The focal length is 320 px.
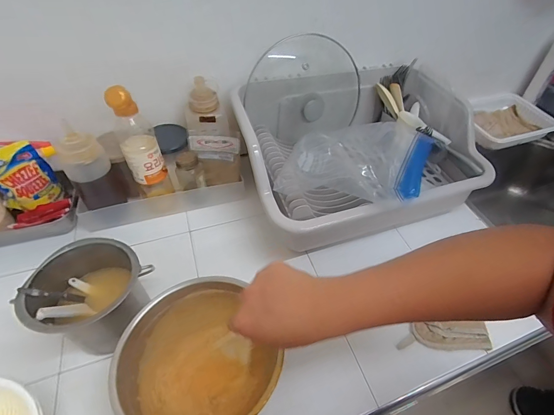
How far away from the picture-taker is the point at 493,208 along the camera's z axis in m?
0.995

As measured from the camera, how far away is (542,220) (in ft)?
3.077

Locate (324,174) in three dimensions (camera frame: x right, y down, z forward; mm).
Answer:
(101, -67, 647)

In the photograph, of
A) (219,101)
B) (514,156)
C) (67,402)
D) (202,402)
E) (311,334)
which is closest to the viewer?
(311,334)

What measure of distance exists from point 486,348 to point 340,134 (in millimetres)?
511

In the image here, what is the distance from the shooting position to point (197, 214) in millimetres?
670

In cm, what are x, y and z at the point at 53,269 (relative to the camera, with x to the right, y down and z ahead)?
(-31.1, 8.8, 48.7)

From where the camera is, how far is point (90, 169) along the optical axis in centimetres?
56.9

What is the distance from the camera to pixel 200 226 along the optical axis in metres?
0.649

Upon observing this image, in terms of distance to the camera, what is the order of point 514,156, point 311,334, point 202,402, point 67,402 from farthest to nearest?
point 514,156 > point 67,402 > point 202,402 > point 311,334

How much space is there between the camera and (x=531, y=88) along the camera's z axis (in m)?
0.899

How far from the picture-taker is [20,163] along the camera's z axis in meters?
0.583

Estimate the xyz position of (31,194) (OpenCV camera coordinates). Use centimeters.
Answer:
(-42.2, -2.2, 60.8)

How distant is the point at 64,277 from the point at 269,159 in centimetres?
37.0

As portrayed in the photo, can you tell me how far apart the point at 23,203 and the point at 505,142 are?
104.1 cm

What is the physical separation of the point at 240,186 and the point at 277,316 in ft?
1.431

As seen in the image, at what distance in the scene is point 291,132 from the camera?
2.458ft

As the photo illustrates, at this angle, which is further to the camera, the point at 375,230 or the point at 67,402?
the point at 375,230

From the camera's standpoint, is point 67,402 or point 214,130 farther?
point 214,130

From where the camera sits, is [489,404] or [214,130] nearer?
[214,130]

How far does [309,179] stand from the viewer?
641mm

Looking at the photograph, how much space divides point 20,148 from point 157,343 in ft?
1.320

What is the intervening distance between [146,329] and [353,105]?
1.962 feet
